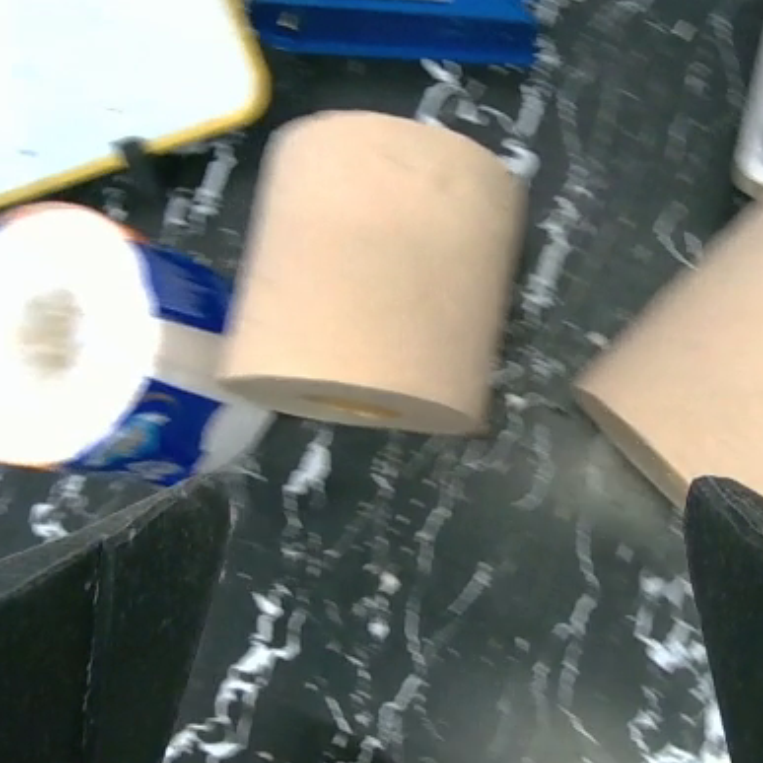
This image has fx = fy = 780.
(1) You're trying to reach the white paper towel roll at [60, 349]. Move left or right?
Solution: Left, no doubt.
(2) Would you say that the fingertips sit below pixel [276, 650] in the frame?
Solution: No.
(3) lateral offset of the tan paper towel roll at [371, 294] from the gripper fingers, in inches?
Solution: Roughly 1.4 inches left.
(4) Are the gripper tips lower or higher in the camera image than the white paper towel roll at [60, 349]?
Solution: The gripper tips are lower in the camera image.
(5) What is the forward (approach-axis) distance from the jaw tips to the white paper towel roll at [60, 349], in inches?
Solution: 5.0 inches along the approach axis.
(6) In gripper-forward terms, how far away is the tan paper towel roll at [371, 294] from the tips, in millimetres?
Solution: 129 millimetres ahead.
